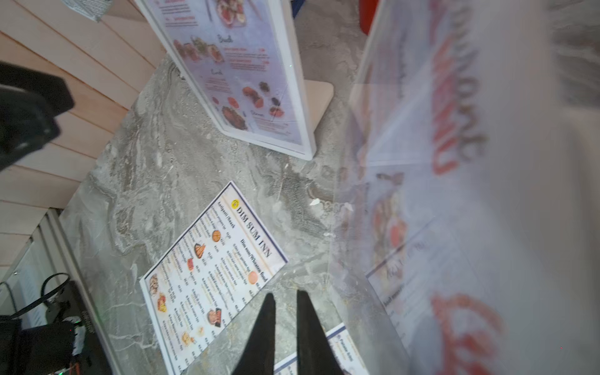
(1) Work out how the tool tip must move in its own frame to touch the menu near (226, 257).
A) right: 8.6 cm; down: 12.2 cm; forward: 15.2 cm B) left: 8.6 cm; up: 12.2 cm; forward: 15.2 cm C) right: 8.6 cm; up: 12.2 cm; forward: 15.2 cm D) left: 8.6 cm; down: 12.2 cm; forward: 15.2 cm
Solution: D)
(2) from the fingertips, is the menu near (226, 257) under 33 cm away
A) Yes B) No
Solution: A)
